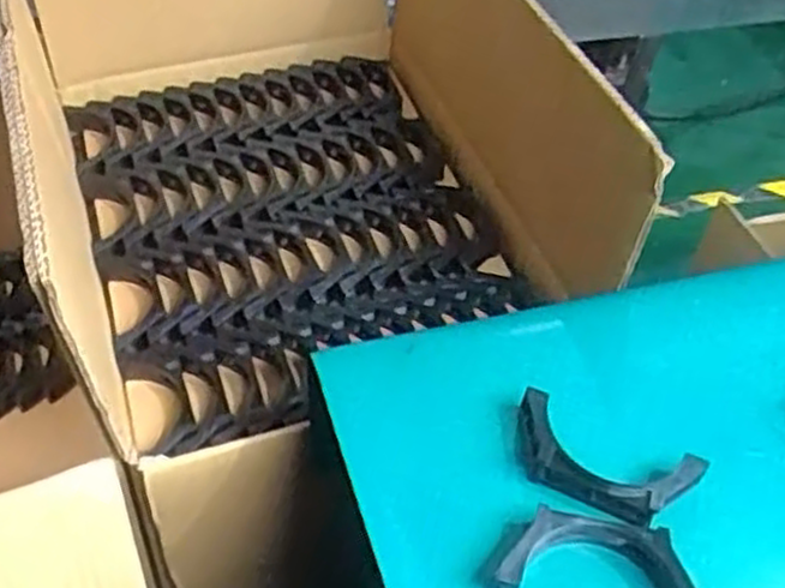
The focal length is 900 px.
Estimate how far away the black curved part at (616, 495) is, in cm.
45.2
